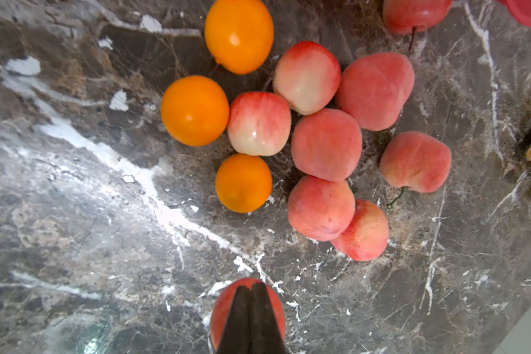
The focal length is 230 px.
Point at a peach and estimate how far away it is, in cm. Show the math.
Location: (322, 202)
Opposite edges: (288, 204), (353, 213)
Apparent size = sqrt((353 - 288)^2 + (213 - 204)^2) = 66 px
True size: about 3.9 cm
Distance from the camera = focal length * true size / apparent size = 230 * 3.9 / 66 = 13.6 cm
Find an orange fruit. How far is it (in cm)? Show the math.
Location: (239, 31)
Opposite edges: (209, 11), (269, 52)
Apparent size = sqrt((269 - 209)^2 + (52 - 11)^2) = 73 px
True size: about 3.1 cm
Distance from the camera = focal length * true size / apparent size = 230 * 3.1 / 73 = 9.8 cm
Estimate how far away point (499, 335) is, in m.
0.395
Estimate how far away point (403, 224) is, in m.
0.225
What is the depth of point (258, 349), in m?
0.063
